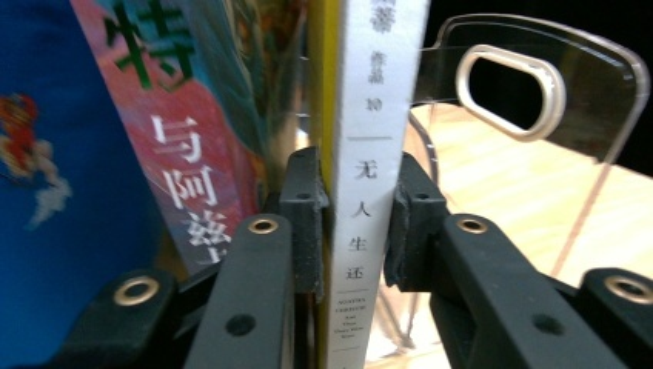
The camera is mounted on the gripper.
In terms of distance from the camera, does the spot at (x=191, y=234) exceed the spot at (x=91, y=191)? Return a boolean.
False
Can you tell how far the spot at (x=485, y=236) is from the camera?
Roughly 7.0 cm.
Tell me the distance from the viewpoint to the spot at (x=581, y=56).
Maybe 13.9 cm.
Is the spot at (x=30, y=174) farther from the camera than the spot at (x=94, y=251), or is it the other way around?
The spot at (x=94, y=251) is farther.
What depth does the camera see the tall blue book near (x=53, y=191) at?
9.5 cm from the camera.
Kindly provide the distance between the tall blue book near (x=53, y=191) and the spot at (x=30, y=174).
It's about 0.8 cm.
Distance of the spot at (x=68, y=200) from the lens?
10.1 cm.
